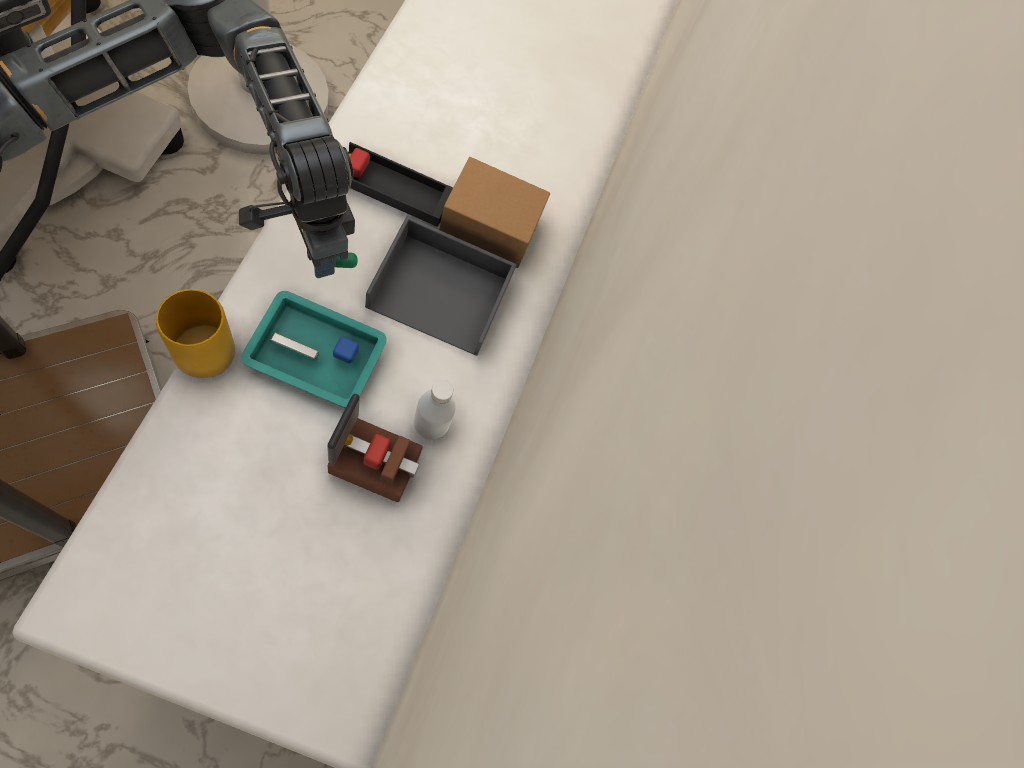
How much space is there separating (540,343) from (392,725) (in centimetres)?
66.3

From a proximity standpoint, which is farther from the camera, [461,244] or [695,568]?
[461,244]

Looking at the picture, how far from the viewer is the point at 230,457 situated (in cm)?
118.1

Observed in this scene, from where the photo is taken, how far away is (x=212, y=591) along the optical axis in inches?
43.66

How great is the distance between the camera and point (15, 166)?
2.146m

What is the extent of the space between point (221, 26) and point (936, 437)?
109.4 centimetres

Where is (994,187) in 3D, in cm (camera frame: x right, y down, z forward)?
(10.4, -4.2, 16.5)

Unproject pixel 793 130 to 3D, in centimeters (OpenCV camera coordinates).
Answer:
(12.5, -11.2, 33.9)

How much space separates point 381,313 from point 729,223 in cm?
99.2

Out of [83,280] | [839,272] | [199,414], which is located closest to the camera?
[839,272]

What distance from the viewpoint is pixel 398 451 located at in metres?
1.152

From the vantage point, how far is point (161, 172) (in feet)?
7.790

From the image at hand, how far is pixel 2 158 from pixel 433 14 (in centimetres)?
88.9

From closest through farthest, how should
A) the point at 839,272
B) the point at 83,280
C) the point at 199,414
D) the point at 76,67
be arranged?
the point at 839,272, the point at 76,67, the point at 199,414, the point at 83,280

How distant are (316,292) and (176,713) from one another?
121.5cm

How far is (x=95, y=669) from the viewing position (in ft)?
3.445

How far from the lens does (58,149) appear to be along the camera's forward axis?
1.368 meters

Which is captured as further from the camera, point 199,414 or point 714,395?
point 199,414

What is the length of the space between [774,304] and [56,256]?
242.6cm

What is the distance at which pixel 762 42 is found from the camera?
1.645 ft

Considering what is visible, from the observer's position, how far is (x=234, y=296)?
4.185 ft

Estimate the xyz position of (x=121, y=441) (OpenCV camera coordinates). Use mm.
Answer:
(-988, 145, 1933)
